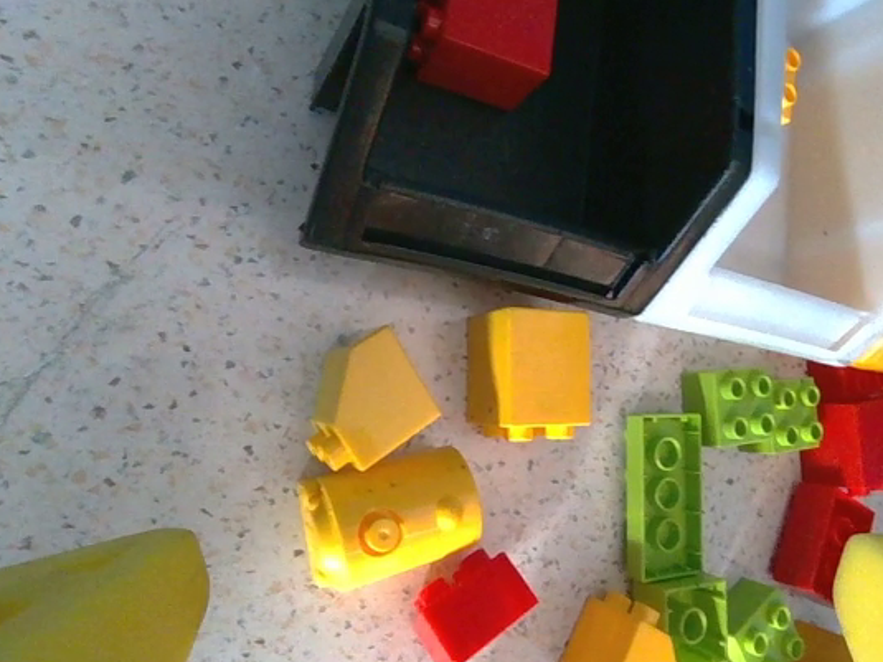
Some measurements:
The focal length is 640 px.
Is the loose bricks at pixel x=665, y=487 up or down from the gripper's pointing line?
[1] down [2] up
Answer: [1] down
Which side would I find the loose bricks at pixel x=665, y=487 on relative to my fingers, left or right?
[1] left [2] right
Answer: [2] right
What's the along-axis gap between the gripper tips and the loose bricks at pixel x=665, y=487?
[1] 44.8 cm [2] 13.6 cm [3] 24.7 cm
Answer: [2] 13.6 cm
